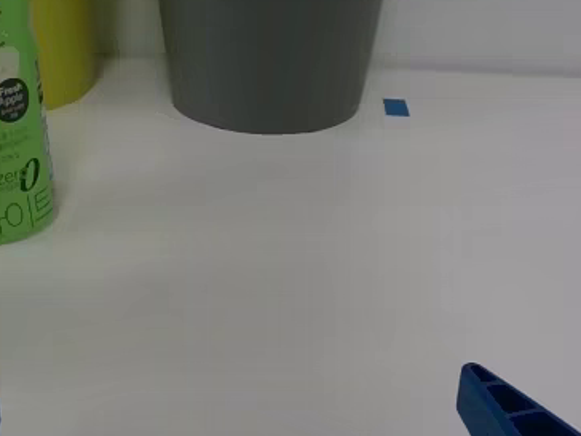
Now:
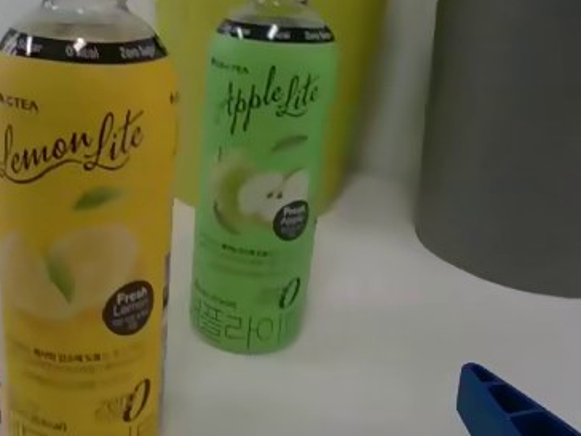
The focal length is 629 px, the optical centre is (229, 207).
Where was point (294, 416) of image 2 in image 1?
[53, 286]
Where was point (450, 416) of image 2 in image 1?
[200, 252]
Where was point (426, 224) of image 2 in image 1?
[178, 92]
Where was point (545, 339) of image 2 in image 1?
[285, 172]
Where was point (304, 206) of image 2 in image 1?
[19, 84]
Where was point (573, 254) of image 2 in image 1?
[303, 93]
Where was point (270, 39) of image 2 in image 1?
out of view
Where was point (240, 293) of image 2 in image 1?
out of view
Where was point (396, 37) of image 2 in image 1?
out of view
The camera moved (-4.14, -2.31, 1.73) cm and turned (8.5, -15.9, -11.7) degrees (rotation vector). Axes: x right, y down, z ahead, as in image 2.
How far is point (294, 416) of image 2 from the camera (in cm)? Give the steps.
Match in image 1: (53, 286)
Lens distortion: small
Without the rotation = (53, 286) rotated by (-8.5, 15.9, 11.7) degrees = (207, 358)
Parallax in x = 207 − 294 = -87 px
Pixels from centre = 207 − 229 = -22 px
Depth = (focal length × move right − pixels from centre × move ahead) / parallax = (629 × (-4.14) − (-22) × 1.73) / (-87) = (-2604.06 − (-38.06)) / (-87) = -2566 / (-87) = 29.5 cm
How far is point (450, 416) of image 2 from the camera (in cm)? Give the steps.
Match in image 1: (200, 252)
Lens distortion: small
Without the rotation = (200, 252) rotated by (-8.5, 15.9, 11.7) degrees = (359, 361)
Parallax in x = 359 − 450 = -91 px
Pixels from centre = 359 − 229 = 130 px
Depth = (focal length × move right − pixels from centre × move ahead) / parallax = (629 × (-4.14) − 130 × 1.73) / (-91) = (-2604.06 − 224.9) / (-91) = -2828.96 / (-91) = 31.1 cm
